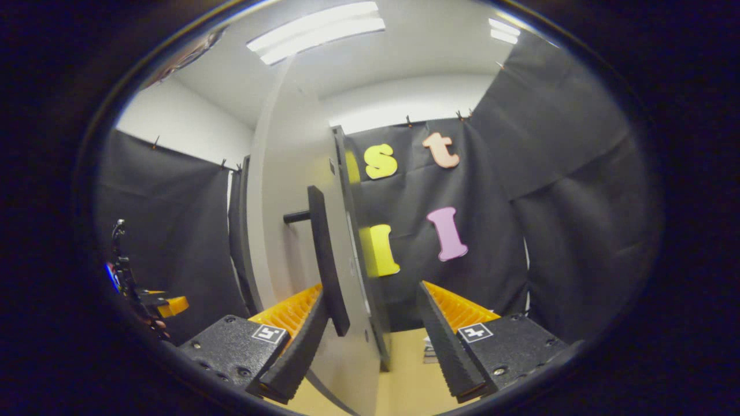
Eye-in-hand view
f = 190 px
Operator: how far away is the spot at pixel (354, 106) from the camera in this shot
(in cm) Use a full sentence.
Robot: Seen from the camera, the spot at pixel (354, 106) lies at a depth of 148.3 centimetres.
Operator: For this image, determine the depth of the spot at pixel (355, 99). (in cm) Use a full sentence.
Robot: The spot at pixel (355, 99) sits 153.0 centimetres from the camera.
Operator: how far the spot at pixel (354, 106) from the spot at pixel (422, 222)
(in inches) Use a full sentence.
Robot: Between the spot at pixel (354, 106) and the spot at pixel (422, 222), the distance is 55.6 inches.
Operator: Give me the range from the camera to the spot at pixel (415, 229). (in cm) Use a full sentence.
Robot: The spot at pixel (415, 229) is at a depth of 80.4 centimetres.
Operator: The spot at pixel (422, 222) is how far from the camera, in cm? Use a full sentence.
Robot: Along the camera's viewing axis, the spot at pixel (422, 222) is 80.7 centimetres out.
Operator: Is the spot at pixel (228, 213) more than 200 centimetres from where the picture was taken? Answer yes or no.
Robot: no
